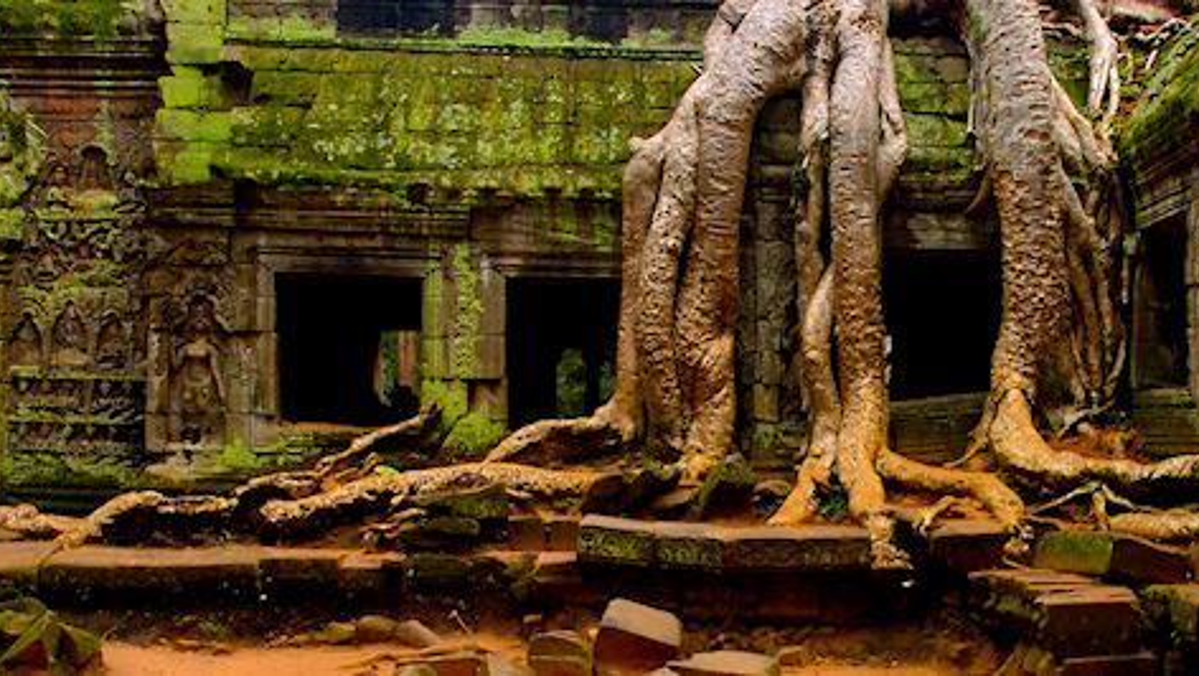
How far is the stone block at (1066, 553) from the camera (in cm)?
644.1
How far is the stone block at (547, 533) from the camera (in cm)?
766.4
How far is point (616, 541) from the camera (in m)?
6.926
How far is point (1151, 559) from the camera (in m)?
6.074
